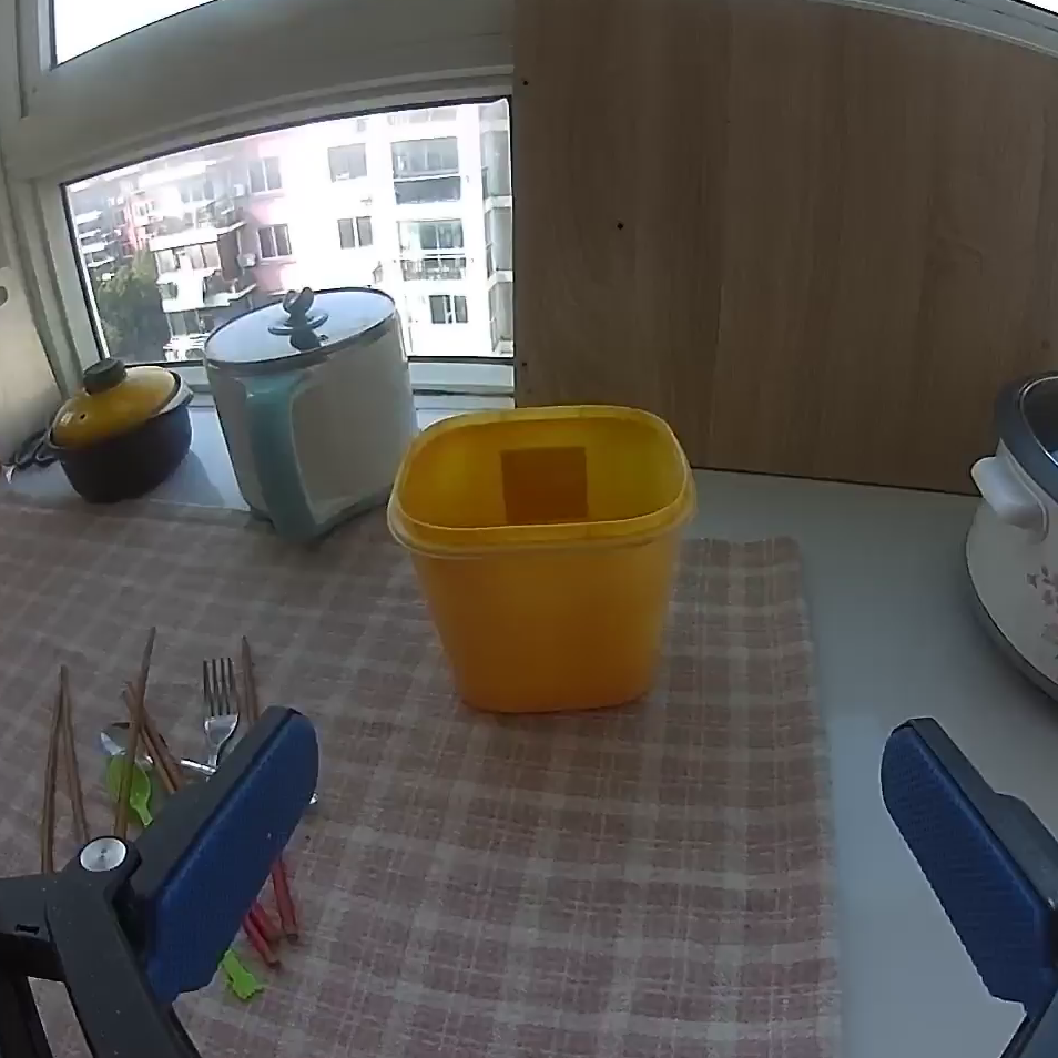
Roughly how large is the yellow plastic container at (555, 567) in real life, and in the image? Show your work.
Actual size: about 17.0 cm
Opposite edges: (536, 409), (552, 710)
Size in the image = sqrt((552 - 536)^2 + (710 - 409)^2) = 301 px
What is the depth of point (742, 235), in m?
0.501
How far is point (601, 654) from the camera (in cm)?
35.0
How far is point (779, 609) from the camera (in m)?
0.448
